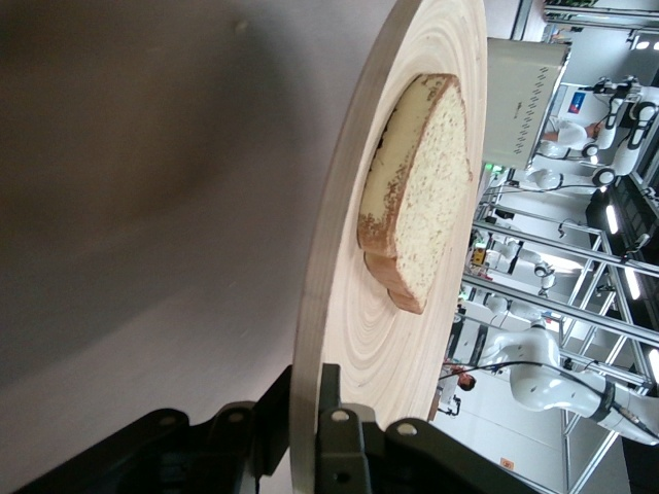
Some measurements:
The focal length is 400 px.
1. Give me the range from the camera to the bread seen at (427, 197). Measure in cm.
17.3 cm
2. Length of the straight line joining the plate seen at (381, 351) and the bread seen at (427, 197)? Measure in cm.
9.6 cm
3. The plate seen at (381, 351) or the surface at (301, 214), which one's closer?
the plate seen at (381, 351)
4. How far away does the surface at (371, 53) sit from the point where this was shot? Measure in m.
0.120 m
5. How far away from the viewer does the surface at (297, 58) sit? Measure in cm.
26.1 cm
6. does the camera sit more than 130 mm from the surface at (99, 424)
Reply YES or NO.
YES
